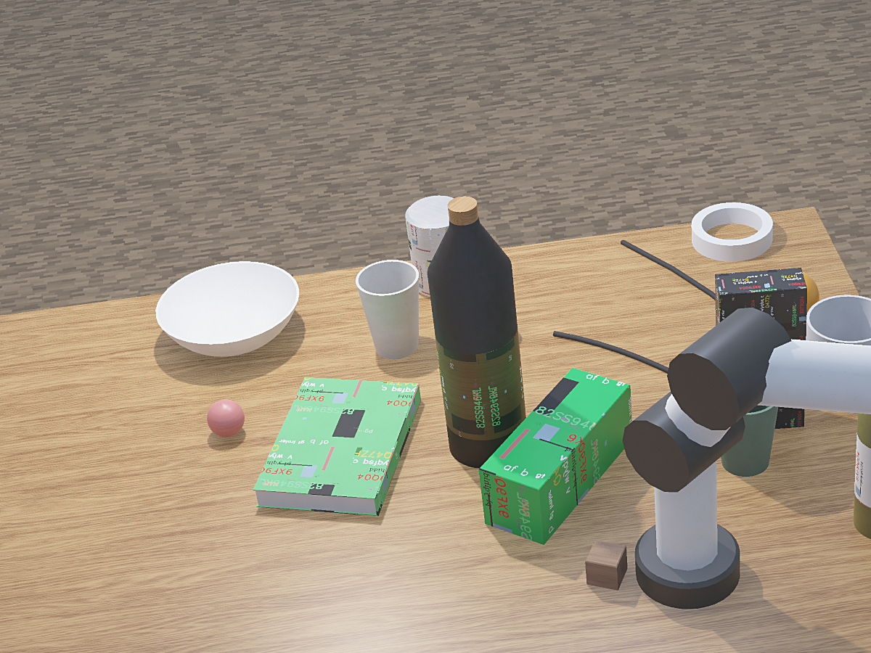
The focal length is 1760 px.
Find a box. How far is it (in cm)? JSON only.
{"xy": [555, 456], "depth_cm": 180.5}
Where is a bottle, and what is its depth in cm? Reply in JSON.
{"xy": [475, 337], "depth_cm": 181.6}
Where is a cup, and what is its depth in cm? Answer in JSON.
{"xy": [391, 306], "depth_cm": 204.5}
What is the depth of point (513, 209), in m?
4.07
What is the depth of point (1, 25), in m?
5.21
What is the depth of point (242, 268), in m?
2.22
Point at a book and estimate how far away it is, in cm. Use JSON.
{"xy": [339, 446], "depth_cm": 193.6}
